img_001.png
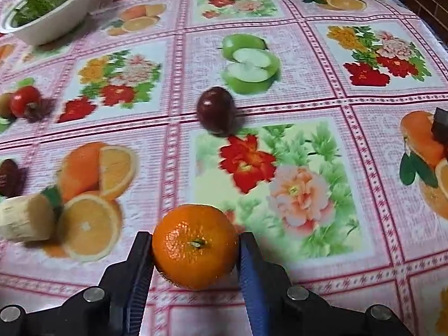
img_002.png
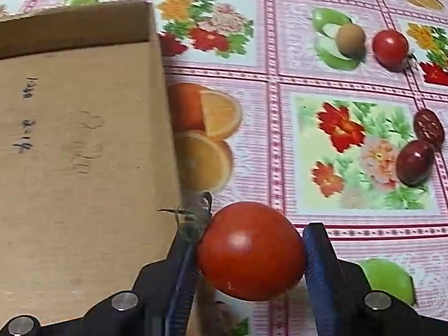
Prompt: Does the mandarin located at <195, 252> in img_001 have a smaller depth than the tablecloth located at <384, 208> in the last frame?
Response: yes

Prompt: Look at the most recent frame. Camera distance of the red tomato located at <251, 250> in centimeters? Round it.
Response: 10 centimeters

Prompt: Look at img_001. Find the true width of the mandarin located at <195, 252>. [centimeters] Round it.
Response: 3 centimeters

